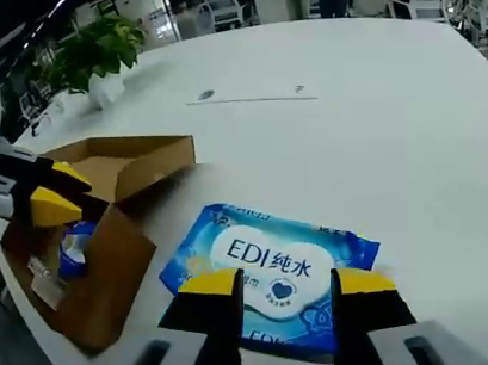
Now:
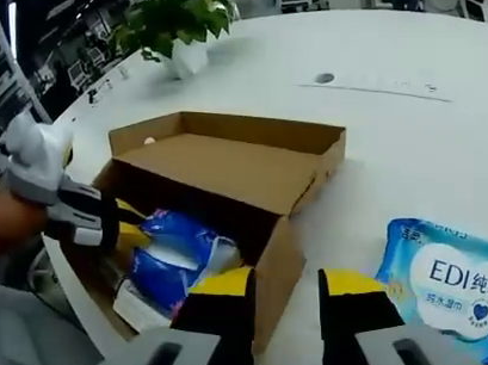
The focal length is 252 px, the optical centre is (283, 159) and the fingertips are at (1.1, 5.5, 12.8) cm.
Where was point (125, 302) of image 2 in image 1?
[39, 283]
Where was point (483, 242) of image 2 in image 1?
[291, 223]
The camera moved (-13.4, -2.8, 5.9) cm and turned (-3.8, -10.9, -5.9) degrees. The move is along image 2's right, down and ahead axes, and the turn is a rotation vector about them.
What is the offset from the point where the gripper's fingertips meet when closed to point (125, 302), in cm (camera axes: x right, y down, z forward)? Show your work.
In image 1: (39, 283)
Lens distortion: too large to triangulate
Depth by eye ~ 17.5 cm
Right of the camera ~ -14.9 cm
Down from the camera ~ 13.6 cm
Offset = (right, down, depth) - fingertips = (-14.9, 13.6, 17.5) - (1.1, 5.5, 12.8) = (-16.0, 8.1, 4.7) cm
Between the fingers? no
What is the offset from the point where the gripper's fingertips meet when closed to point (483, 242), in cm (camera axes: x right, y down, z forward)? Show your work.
In image 1: (291, 223)
Lens distortion: too large to triangulate
Depth by eye ~ 16.3 cm
Right of the camera ~ 17.9 cm
Down from the camera ~ 7.5 cm
Offset = (right, down, depth) - fingertips = (17.9, 7.5, 16.3) - (1.1, 5.5, 12.8) = (16.8, 2.0, 3.5) cm
Between the fingers? no
